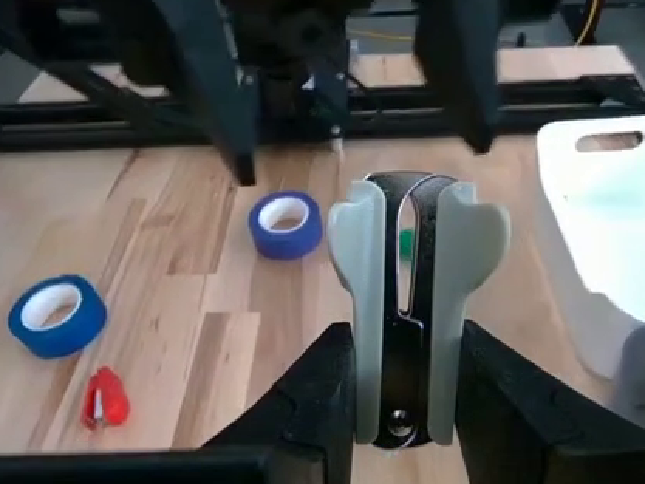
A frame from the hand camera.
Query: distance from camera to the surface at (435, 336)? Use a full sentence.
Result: The estimated depth of the surface at (435, 336) from the camera is 94 mm.
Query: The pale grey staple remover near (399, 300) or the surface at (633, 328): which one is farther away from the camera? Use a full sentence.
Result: Comparing the surface at (633, 328) and the pale grey staple remover near (399, 300), the more distant object is the surface at (633, 328).
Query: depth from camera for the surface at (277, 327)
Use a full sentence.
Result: From the viewpoint of this photo, the surface at (277, 327) is 385 mm away.
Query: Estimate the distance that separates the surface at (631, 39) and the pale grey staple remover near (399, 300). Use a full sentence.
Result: A string stretched from the surface at (631, 39) to the pale grey staple remover near (399, 300) would measure 2989 mm.
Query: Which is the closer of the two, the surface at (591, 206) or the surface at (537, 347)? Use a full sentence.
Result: Between the surface at (591, 206) and the surface at (537, 347), the lens is nearest to the surface at (537, 347).
